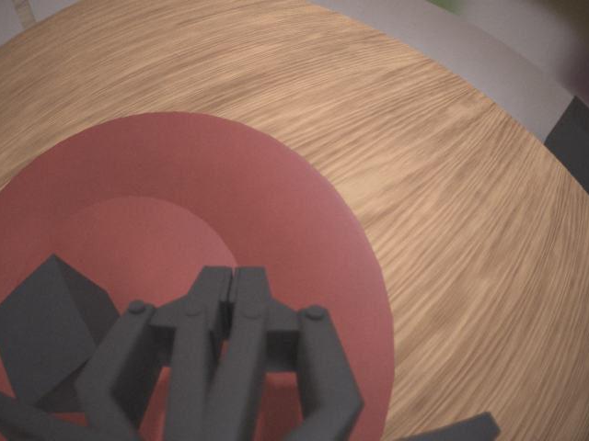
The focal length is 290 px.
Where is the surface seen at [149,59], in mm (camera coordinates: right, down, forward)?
(-128, -148, 208)

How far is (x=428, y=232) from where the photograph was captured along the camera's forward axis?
12.9 cm

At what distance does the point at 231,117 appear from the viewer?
163mm

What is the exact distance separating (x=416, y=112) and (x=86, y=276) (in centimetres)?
21.8

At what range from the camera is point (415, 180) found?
0.478ft

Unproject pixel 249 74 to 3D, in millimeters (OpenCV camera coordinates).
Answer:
(-31, -108, 191)

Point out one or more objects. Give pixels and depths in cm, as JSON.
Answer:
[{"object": "plate", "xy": [156, 241], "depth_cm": 11.3}, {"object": "block", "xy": [51, 333], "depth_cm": 5.5}]

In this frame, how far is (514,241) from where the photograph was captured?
0.130 metres

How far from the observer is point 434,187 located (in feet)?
0.474

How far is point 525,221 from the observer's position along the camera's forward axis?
13.8 centimetres

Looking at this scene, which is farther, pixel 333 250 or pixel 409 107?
pixel 409 107

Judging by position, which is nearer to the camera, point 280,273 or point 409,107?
point 280,273

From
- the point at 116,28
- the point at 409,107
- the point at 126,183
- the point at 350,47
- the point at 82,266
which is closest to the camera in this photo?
the point at 82,266

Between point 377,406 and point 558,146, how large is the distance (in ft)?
5.838

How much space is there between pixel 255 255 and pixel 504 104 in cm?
235.8

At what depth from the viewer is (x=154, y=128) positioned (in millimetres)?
132

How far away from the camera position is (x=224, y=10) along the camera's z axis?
0.919 ft

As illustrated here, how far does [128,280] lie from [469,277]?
0.153 metres
